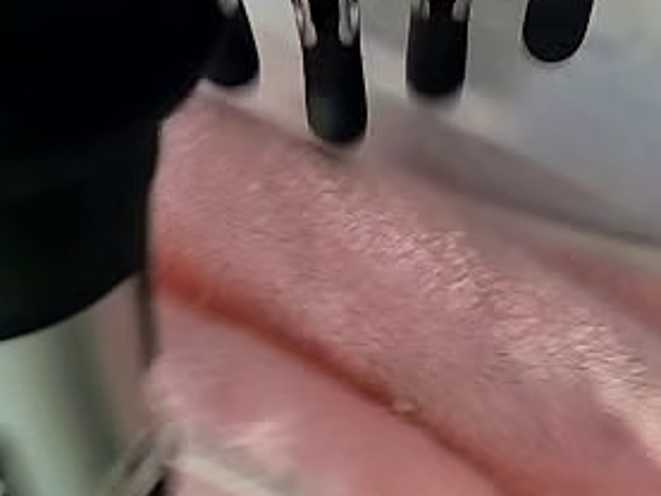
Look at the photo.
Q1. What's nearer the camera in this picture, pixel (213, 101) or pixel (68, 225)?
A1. pixel (68, 225)

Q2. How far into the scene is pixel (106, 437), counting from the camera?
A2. around 3.8 inches

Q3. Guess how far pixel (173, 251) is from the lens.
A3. around 7.7 inches

